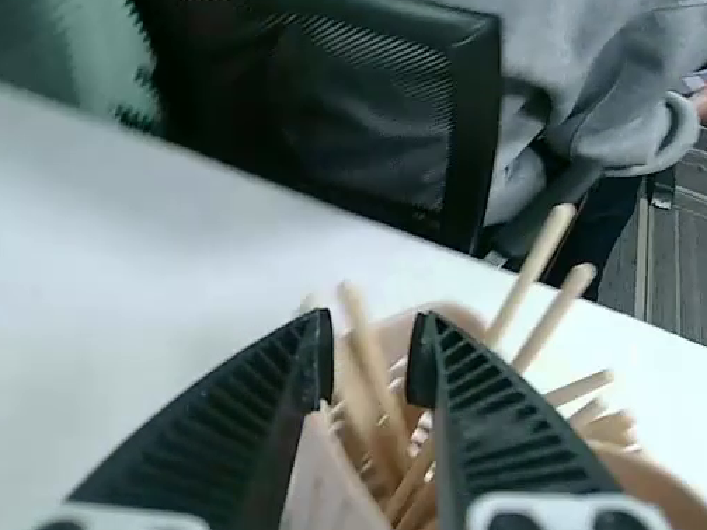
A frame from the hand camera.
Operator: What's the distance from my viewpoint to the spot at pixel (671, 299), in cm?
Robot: about 144.0 cm
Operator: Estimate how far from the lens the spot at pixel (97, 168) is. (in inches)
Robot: about 19.0 in
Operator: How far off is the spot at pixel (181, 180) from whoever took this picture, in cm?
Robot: about 48.4 cm
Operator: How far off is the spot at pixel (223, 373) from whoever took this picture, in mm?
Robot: about 111 mm
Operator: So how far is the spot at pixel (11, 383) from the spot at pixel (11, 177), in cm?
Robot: about 17.5 cm
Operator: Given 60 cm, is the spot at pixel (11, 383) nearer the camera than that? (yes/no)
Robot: yes
